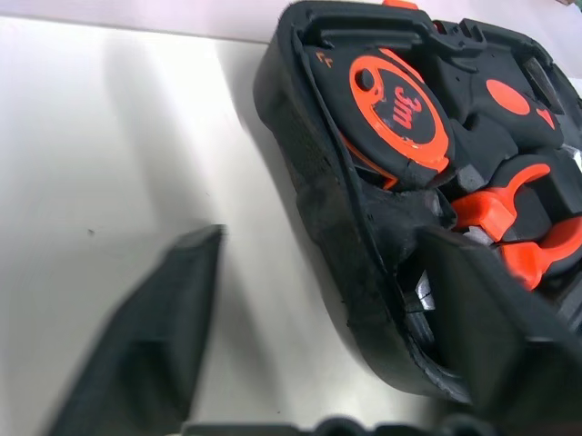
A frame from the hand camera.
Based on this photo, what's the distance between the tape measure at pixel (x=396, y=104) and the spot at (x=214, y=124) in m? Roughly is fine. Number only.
0.06
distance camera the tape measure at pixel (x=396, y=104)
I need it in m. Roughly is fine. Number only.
0.13
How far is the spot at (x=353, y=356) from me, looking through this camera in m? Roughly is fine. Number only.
0.11
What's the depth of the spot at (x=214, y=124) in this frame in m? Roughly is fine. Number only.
0.12
